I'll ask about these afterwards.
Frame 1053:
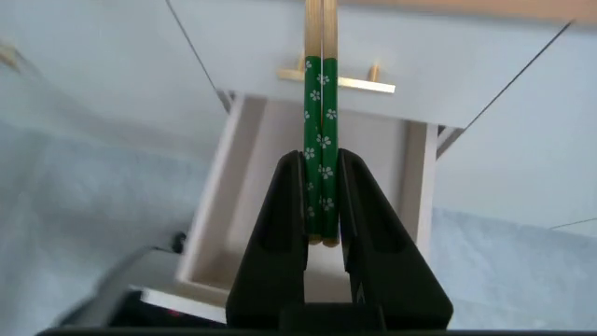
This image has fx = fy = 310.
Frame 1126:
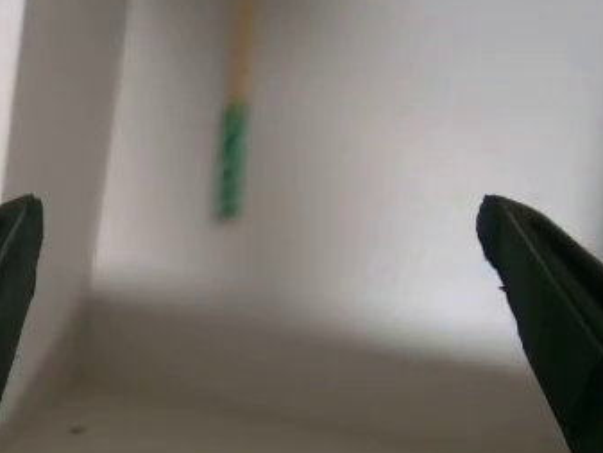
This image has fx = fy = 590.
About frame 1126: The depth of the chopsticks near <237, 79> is 37.9 centimeters.
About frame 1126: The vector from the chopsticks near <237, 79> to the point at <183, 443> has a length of 22.5 centimeters.
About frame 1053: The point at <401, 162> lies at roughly 63.5 centimeters from the camera.
